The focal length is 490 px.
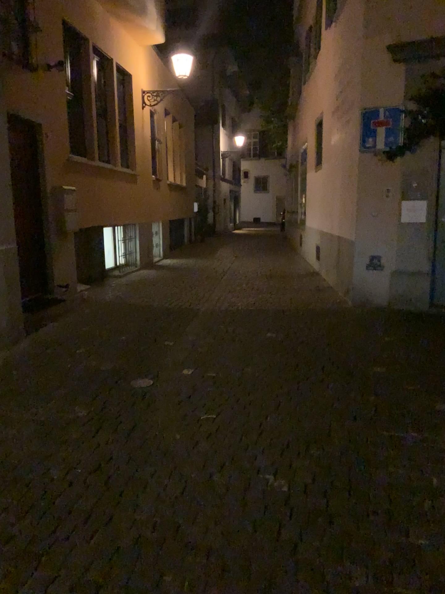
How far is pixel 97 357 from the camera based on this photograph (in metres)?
4.69

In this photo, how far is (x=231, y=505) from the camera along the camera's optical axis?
2.51 metres

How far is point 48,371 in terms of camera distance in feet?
14.0

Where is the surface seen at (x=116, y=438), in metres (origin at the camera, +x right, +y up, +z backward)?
(-0.68, -0.95, -3.17)

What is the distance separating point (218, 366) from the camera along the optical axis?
453cm

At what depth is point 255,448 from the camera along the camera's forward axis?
10.1 feet

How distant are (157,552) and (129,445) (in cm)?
99

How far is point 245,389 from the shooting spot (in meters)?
3.99

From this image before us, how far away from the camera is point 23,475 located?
271 centimetres

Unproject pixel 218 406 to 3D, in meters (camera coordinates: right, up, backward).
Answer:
(-0.03, -0.86, -3.69)

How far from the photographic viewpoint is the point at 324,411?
11.7ft

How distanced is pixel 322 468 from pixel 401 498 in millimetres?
456

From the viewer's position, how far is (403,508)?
247 centimetres

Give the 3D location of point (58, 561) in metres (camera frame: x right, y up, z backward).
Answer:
(-0.69, -1.15, -2.09)

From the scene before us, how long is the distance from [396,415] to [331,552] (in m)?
1.49

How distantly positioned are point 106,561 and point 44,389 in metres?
2.02
